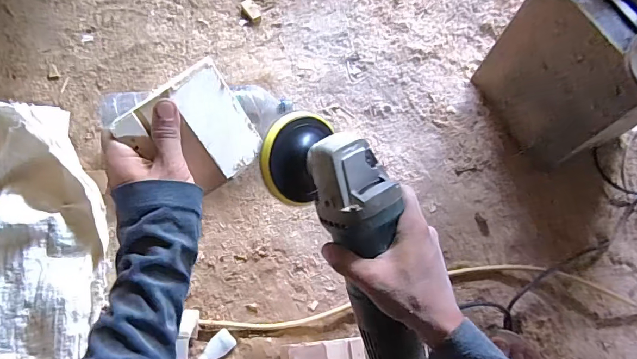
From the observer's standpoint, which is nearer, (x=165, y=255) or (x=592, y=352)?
(x=165, y=255)

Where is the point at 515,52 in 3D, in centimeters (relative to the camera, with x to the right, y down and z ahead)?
(31.6, -20.5, 69.7)

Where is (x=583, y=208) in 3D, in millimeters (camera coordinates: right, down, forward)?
(456, 52, 747)

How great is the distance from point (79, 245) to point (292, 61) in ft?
1.655

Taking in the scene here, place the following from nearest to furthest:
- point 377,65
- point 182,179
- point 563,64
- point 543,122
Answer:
point 182,179, point 563,64, point 543,122, point 377,65

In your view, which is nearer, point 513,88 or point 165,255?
point 165,255

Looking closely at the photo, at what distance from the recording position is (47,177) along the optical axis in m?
0.624

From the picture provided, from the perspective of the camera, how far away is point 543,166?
73.7cm

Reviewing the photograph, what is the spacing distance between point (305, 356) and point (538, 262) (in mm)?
431

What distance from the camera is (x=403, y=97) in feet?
2.589

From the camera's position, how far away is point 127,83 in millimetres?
755

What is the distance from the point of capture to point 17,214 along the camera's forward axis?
0.580 metres

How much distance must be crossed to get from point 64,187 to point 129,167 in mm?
414

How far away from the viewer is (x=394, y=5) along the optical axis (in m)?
0.869

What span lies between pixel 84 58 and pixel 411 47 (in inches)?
24.97

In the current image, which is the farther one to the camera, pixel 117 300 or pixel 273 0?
pixel 273 0

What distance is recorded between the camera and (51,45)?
0.762m

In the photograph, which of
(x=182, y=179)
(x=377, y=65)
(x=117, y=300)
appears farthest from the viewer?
(x=377, y=65)

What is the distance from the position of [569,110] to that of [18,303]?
88.1 cm

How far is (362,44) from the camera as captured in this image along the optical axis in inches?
32.63

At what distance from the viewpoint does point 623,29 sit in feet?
1.575

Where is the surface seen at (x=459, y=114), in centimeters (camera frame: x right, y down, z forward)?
(25.8, -11.9, 78.4)

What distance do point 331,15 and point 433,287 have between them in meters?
0.686
